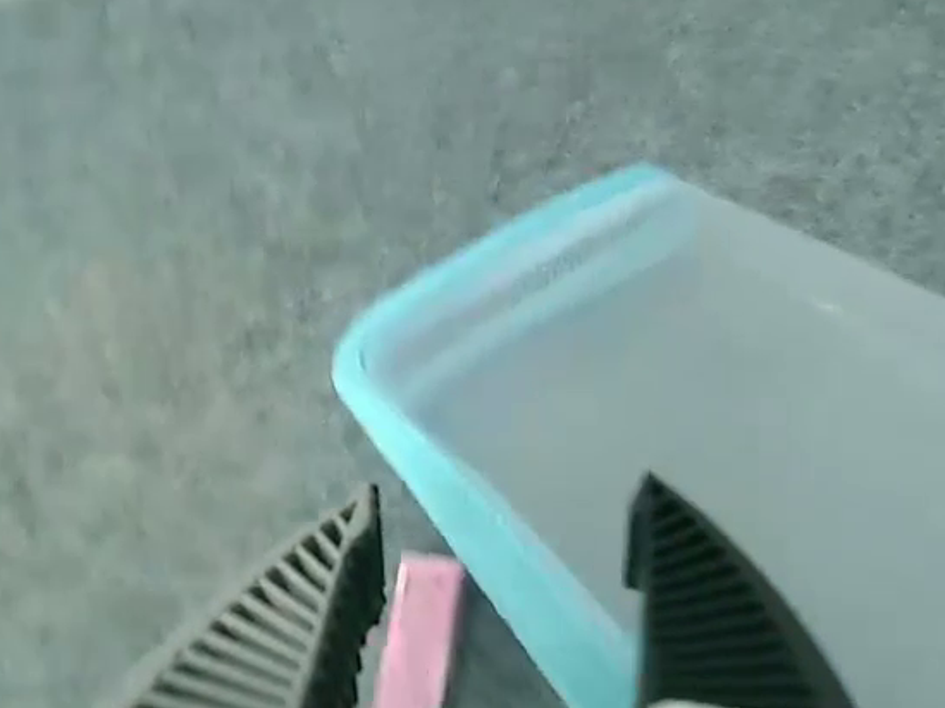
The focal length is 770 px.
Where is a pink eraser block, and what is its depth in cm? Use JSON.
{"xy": [412, 674], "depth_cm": 18.6}
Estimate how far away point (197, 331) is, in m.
0.249
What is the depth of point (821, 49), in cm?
25.9
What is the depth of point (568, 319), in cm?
23.5
